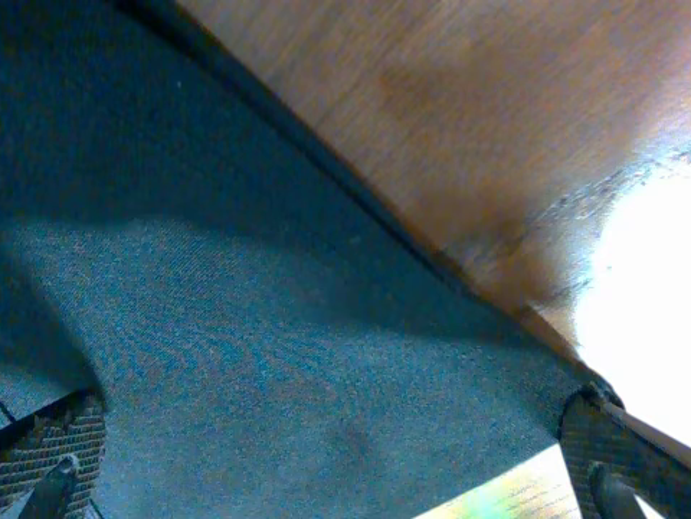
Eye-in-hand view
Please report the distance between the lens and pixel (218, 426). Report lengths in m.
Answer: 0.103 metres
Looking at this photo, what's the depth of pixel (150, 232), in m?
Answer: 0.075 metres
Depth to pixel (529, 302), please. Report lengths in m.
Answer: 0.083 metres
